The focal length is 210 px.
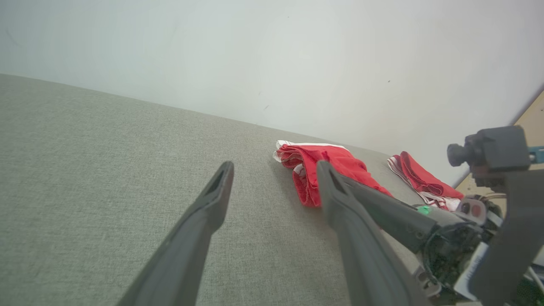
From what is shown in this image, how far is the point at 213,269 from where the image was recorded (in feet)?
0.575

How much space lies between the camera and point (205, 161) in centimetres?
27.9

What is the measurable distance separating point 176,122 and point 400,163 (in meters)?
0.521

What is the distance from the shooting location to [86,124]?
26.0 centimetres

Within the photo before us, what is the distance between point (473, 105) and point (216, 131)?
42.47 inches

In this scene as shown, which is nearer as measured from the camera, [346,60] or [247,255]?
[247,255]

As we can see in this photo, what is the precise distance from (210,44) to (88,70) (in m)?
0.297

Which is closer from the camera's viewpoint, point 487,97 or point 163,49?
point 163,49

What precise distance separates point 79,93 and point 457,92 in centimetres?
115.3

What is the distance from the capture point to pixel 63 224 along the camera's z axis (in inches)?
6.18

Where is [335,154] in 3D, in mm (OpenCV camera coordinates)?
(96, -10, 313)

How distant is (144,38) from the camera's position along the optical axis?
458 mm

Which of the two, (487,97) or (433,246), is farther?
(487,97)

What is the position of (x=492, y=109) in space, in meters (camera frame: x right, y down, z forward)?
(1.005, -0.240, 0.880)

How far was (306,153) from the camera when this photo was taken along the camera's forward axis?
0.926 ft

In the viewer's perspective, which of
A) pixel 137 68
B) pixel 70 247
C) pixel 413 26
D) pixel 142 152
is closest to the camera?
pixel 70 247

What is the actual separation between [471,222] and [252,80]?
1.824 feet

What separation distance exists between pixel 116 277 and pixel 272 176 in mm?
208

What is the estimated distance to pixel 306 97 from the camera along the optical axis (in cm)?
64.1

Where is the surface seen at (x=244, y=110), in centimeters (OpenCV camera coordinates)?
(-8.7, -15.4, 61.6)

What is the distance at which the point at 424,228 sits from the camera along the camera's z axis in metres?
0.128

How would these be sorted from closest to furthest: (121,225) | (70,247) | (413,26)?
(70,247)
(121,225)
(413,26)

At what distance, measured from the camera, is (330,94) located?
655mm
